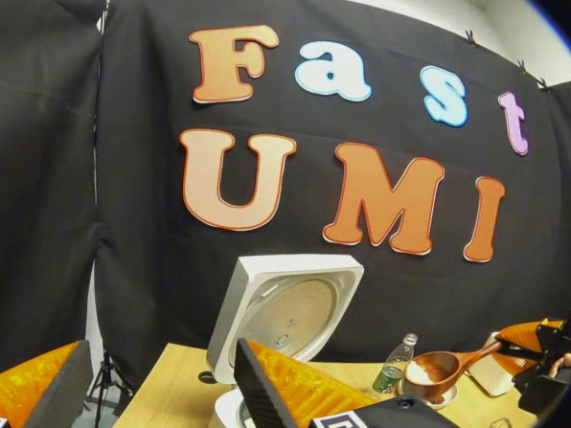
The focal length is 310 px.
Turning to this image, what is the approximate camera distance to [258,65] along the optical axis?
880 millimetres

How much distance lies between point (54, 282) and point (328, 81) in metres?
1.068

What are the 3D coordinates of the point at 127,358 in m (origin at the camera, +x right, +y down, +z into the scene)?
(-0.565, 0.661, 0.963)

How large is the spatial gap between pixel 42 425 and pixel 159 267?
1.004m

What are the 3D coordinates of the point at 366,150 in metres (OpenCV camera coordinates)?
(0.256, -0.207, 0.892)

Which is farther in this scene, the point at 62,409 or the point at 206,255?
the point at 206,255

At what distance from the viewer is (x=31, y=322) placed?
20.76 inches

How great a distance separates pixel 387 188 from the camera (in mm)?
902

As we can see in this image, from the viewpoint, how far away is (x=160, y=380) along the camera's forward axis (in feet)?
2.000

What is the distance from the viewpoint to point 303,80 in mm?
889

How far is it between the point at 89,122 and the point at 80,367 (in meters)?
0.981

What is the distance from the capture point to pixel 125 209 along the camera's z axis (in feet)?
2.963

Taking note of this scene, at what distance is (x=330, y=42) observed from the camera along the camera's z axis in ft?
2.911

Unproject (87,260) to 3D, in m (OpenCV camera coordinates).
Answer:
(-0.624, 0.177, 0.822)

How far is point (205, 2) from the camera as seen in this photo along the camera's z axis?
0.855m

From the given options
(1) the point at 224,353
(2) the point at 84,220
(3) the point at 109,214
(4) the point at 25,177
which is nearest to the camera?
(1) the point at 224,353

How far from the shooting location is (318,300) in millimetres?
497

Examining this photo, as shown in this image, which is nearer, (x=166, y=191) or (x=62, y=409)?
(x=62, y=409)

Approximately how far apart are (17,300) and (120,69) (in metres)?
0.919

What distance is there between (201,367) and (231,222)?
1.596ft

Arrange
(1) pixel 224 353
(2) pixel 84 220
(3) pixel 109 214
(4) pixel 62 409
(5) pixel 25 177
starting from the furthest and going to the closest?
(3) pixel 109 214
(2) pixel 84 220
(5) pixel 25 177
(1) pixel 224 353
(4) pixel 62 409

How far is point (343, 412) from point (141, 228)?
98.9cm

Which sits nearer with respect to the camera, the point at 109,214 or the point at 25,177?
the point at 25,177
